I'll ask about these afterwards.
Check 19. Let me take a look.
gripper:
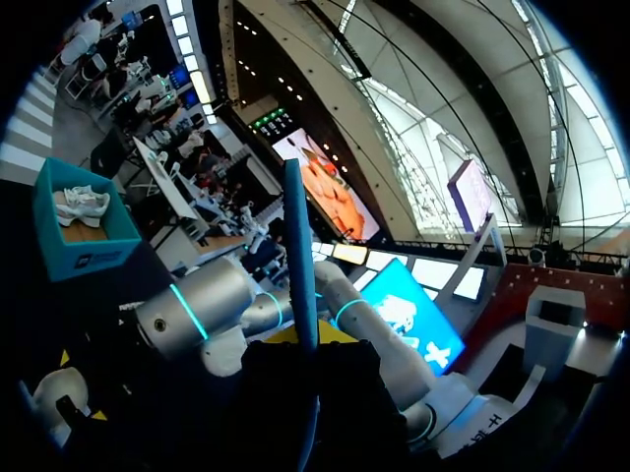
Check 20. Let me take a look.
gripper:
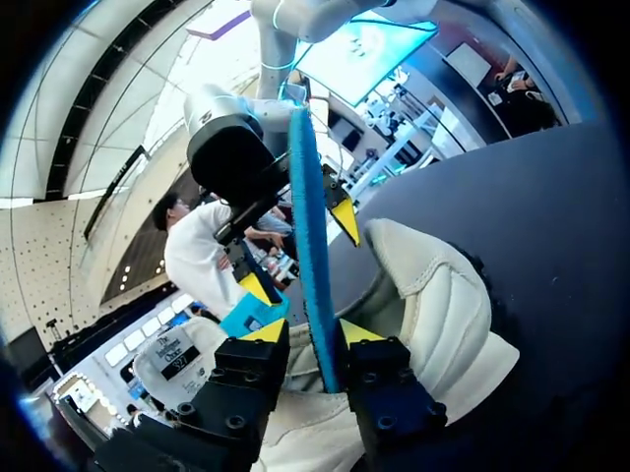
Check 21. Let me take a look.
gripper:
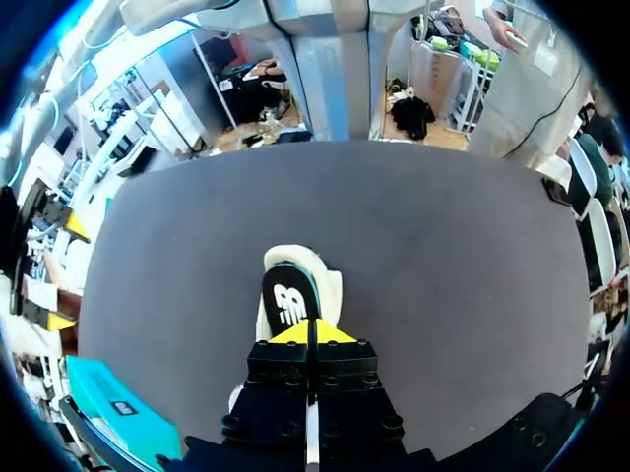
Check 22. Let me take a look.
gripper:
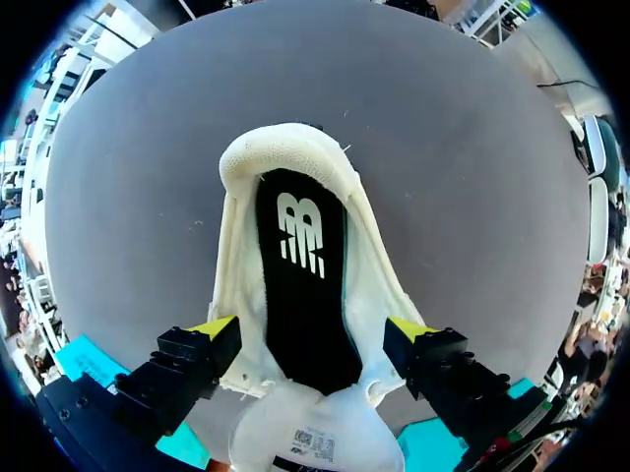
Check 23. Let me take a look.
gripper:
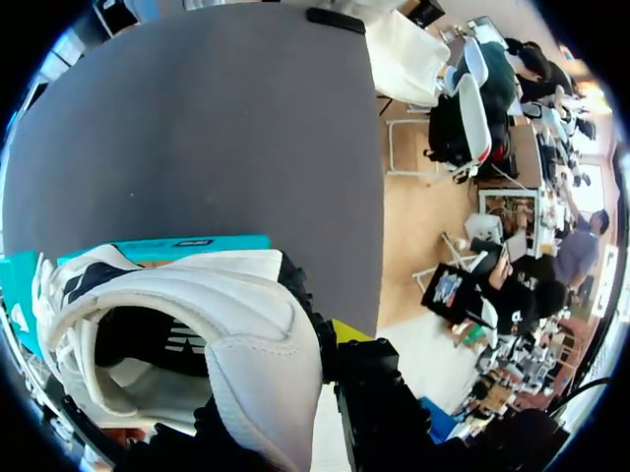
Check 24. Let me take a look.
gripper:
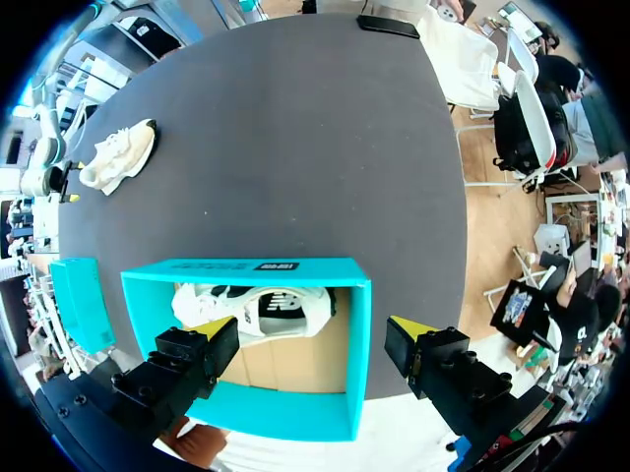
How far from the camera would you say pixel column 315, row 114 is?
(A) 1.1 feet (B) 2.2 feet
A
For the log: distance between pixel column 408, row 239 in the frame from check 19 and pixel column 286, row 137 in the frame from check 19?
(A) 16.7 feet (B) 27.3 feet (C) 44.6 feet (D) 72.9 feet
A
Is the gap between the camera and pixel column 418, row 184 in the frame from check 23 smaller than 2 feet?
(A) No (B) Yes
A
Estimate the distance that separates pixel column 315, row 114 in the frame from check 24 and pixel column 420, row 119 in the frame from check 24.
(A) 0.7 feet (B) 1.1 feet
A
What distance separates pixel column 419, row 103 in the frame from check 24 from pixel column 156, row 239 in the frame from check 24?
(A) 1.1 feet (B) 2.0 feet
B
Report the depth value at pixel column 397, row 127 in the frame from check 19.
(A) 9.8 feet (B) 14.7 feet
B
